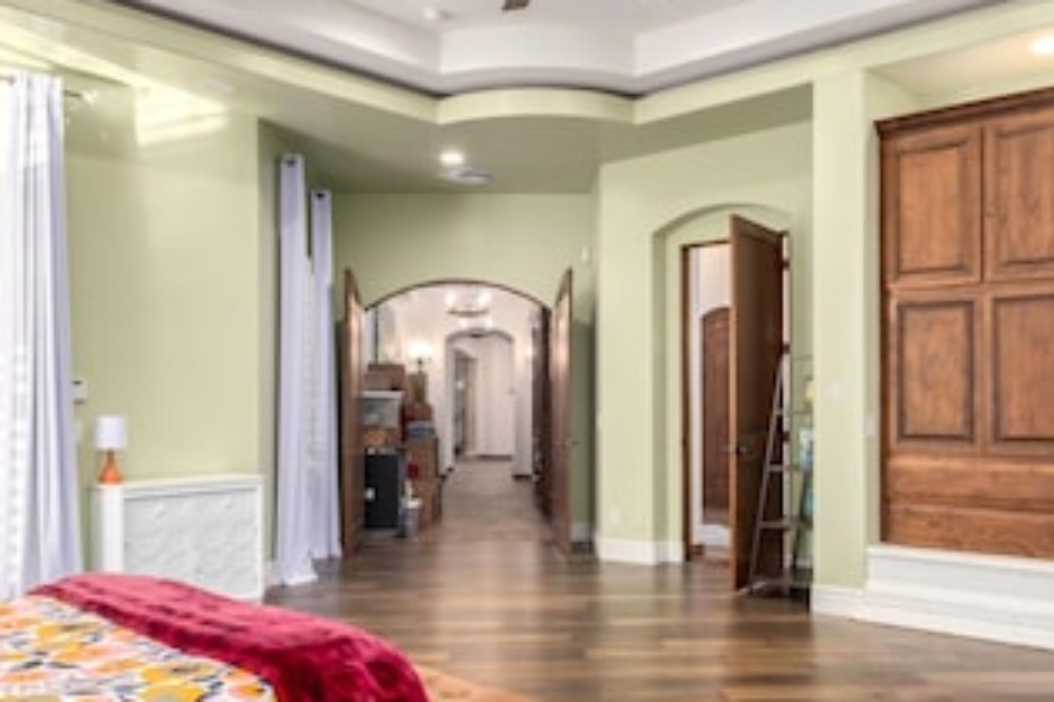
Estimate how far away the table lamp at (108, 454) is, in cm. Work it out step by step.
Edges: (109, 414), (109, 486)
True size ≈ 36.5 cm
Size in the image = 486 - 414 = 72 px
Focal length ≈ 1030 px
Distance from the camera = focal length * true size / size in the image = 1030 * 36.5 / 72 = 522.2 cm
